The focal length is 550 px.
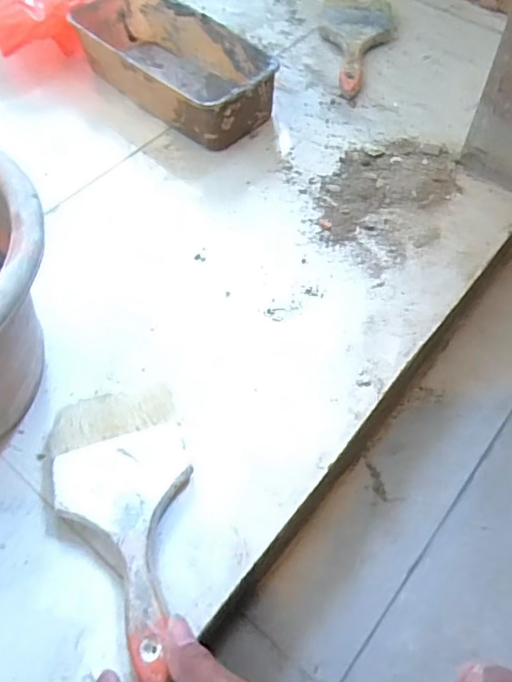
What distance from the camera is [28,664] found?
0.38 meters

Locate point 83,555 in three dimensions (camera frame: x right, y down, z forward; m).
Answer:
(-0.120, 0.151, 0.411)

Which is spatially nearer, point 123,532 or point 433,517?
point 123,532

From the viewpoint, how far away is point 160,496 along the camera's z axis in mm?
410

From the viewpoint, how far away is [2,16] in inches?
25.69

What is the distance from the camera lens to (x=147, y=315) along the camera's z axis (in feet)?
1.67

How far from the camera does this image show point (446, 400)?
1.675 feet

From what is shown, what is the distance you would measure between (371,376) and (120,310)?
237 mm

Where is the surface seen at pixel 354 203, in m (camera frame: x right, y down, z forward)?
(0.104, -0.145, 0.565)

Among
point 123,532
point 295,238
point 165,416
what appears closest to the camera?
point 123,532

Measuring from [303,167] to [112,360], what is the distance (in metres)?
0.29

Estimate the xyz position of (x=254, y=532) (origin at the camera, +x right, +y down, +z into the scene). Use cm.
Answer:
(0.0, 13.9, 41.0)

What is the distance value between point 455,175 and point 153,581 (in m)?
0.49

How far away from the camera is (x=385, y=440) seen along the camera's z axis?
0.50 metres

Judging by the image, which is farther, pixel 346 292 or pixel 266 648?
pixel 346 292

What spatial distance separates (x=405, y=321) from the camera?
491 millimetres

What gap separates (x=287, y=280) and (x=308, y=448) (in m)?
0.17

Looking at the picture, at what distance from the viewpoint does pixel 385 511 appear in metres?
0.47

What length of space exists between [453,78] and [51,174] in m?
0.52

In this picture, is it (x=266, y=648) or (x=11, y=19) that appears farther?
(x=11, y=19)

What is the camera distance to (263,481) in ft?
1.39

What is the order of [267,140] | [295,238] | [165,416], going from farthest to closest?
[267,140]
[295,238]
[165,416]

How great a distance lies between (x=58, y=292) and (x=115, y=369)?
0.11 m
